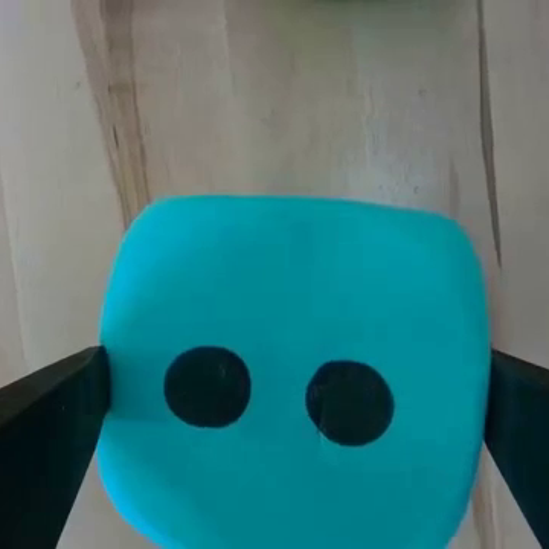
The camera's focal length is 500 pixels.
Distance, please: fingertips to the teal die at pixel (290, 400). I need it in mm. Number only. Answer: 8
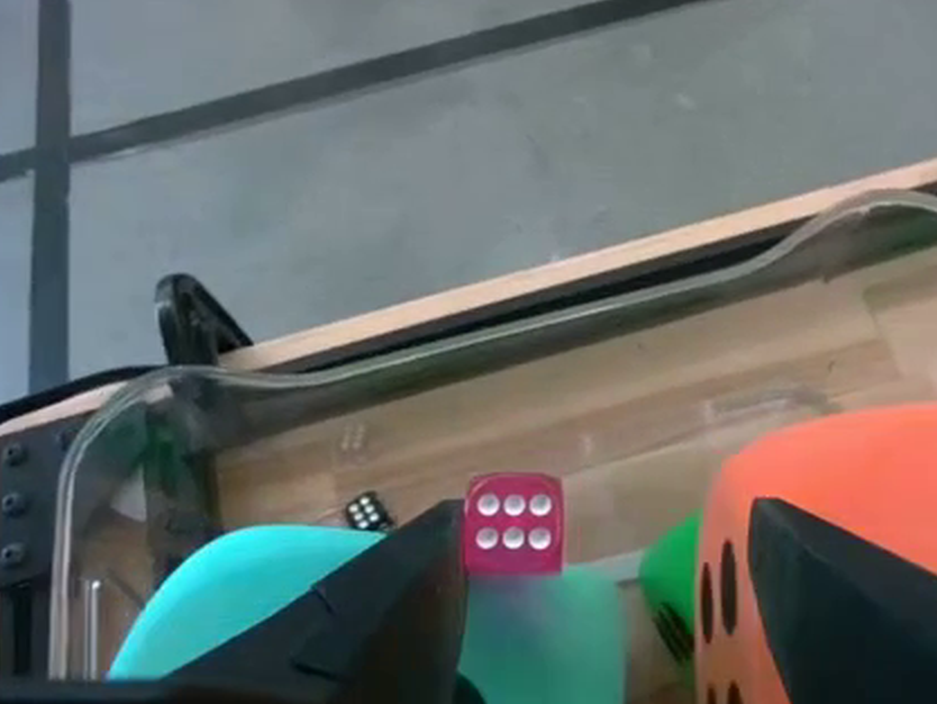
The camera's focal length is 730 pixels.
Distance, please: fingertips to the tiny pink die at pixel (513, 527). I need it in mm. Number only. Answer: 18
